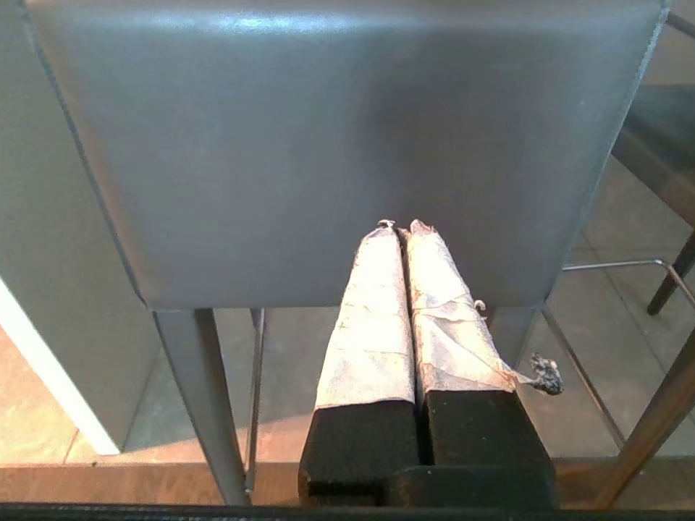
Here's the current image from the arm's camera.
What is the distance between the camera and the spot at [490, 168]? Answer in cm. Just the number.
33.1

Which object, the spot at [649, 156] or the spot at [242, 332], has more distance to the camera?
spot at [242, 332]

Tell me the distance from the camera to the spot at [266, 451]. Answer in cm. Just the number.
84.6

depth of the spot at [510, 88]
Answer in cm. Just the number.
29.0

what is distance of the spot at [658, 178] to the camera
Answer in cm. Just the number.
54.7

